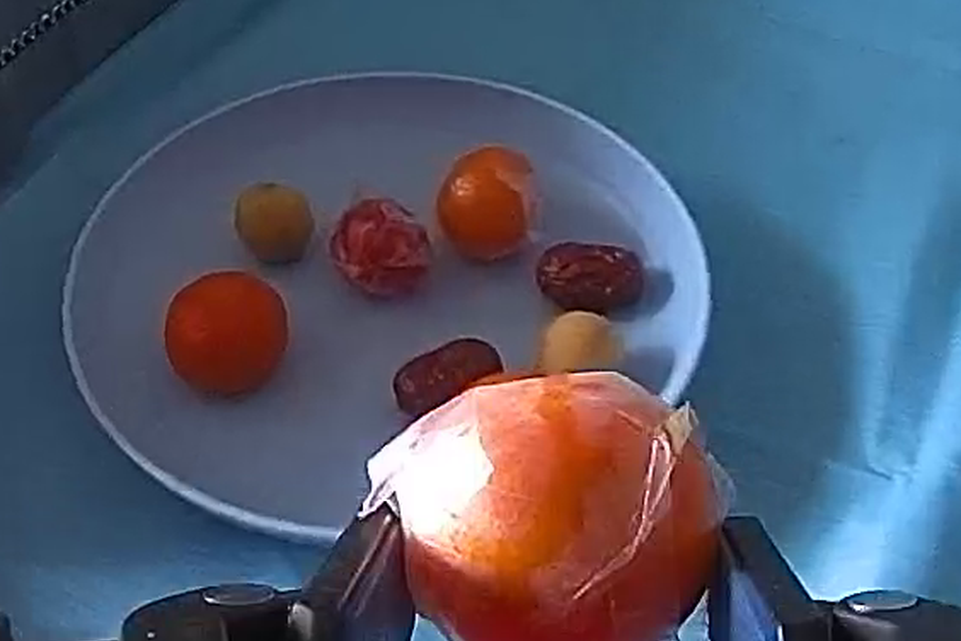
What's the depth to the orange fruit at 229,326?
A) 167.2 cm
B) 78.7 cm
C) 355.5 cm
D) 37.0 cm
D
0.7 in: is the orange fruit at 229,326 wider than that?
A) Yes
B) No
A
